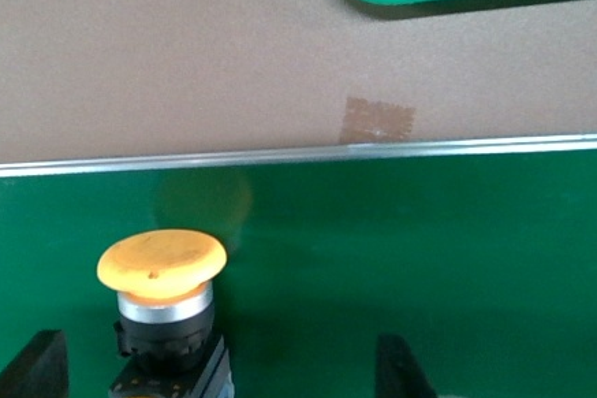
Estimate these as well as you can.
**If a curtain were drawn across the photo starting from the left edge, would the yellow button @ (165, 263) be hidden before the centre is?**
yes

**After turning this image 90 degrees to the left, is the yellow button @ (165, 263) in the bottom or top half?**
bottom

